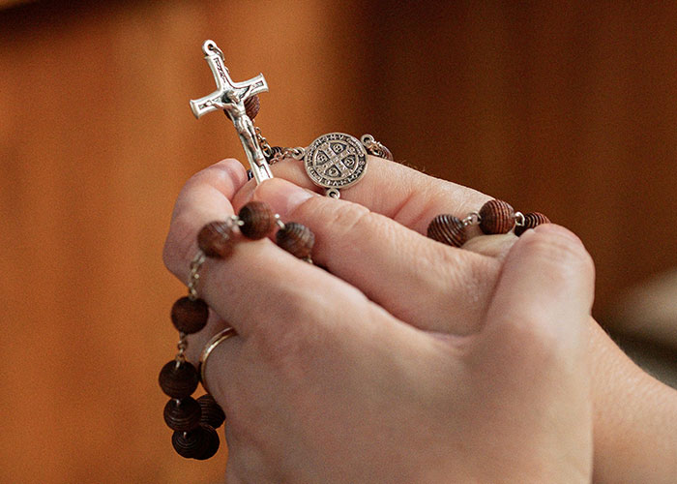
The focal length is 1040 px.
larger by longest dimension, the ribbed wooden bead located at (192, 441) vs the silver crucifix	the silver crucifix
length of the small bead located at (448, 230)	1.0 cm
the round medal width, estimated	1.5 cm
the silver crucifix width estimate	2.0 cm
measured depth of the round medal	28.8 cm
